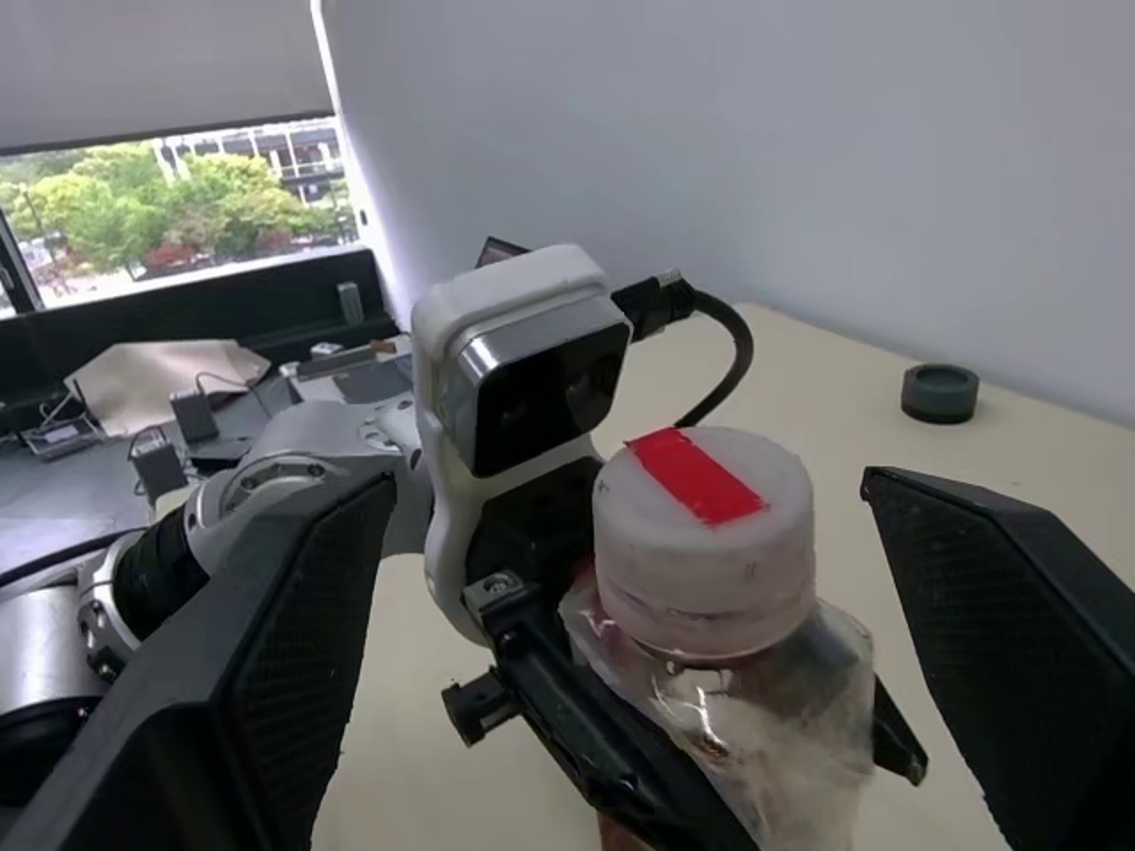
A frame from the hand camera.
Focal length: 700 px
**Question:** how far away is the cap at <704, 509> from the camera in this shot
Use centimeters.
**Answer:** 10.7 cm

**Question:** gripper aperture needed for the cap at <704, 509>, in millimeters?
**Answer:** 34 mm

